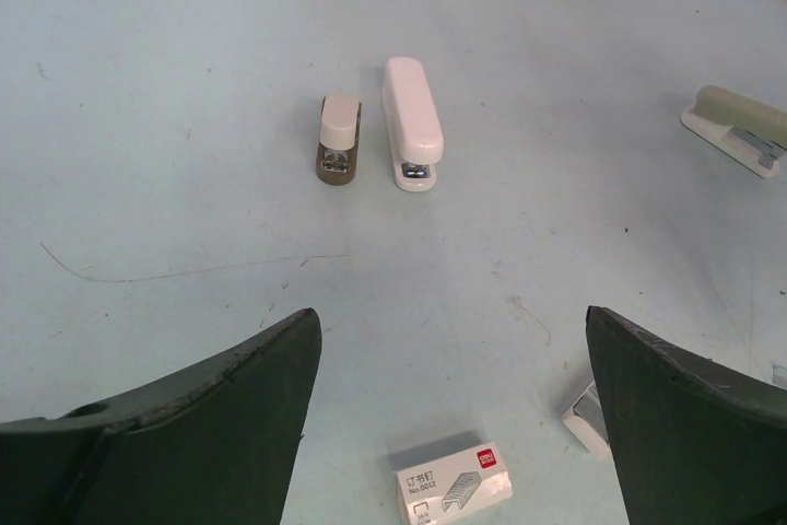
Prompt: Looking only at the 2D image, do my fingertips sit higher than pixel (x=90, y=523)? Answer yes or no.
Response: yes

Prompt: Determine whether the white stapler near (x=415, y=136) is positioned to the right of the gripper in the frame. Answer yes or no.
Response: no

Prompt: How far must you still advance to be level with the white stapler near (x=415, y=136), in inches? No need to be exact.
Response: 7 in

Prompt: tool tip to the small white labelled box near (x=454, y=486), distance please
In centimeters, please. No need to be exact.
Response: 12 cm

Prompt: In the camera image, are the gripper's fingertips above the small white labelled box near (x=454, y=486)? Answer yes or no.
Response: yes

